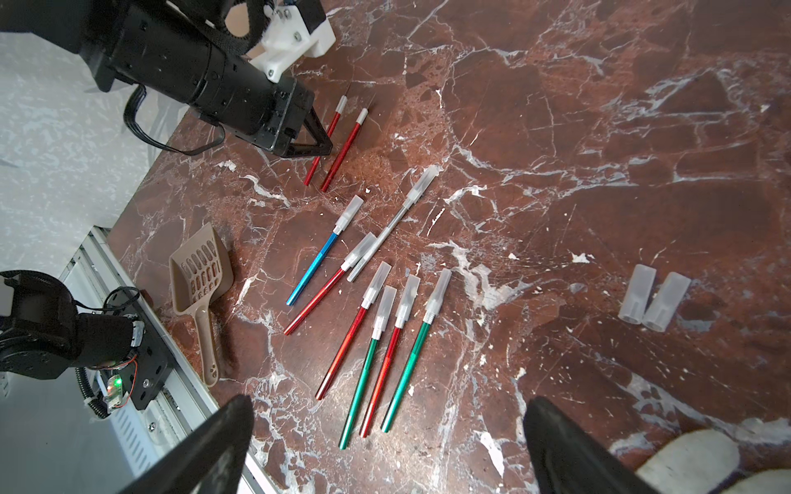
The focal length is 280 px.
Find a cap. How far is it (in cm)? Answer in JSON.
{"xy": [410, 290], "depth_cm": 26.4}
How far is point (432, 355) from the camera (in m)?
0.248
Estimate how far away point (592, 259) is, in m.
0.224
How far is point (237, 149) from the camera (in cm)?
45.4
